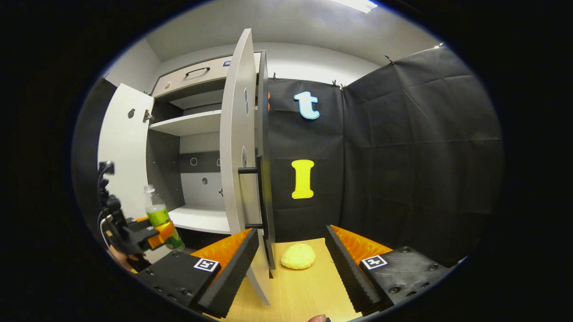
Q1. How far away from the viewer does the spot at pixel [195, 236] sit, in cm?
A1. approximately 59.4 cm

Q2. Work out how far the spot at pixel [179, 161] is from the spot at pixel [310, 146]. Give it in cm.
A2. approximately 93.0 cm

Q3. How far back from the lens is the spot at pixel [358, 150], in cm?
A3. approximately 102.7 cm

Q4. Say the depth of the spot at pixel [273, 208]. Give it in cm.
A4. approximately 105.5 cm

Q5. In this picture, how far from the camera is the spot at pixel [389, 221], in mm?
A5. approximately 681 mm

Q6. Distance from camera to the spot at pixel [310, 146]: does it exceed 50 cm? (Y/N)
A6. Y

